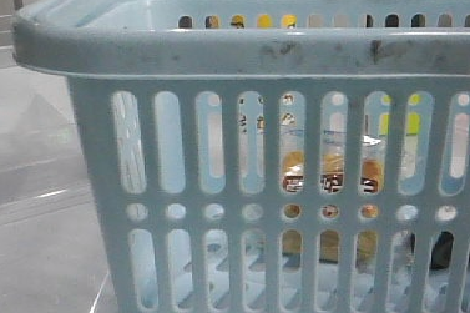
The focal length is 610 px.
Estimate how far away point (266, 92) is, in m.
0.274
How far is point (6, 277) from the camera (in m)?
0.413
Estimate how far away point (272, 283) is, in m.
0.322
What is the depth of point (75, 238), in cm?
45.8
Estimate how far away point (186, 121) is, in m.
0.281
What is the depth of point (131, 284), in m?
0.328
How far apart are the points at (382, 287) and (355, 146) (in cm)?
8.3
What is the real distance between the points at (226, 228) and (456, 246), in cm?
11.7
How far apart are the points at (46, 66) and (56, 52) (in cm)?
0.9
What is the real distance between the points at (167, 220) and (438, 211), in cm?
13.3
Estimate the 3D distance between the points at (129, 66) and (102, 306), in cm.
19.0
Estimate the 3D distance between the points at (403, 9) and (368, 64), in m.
0.223
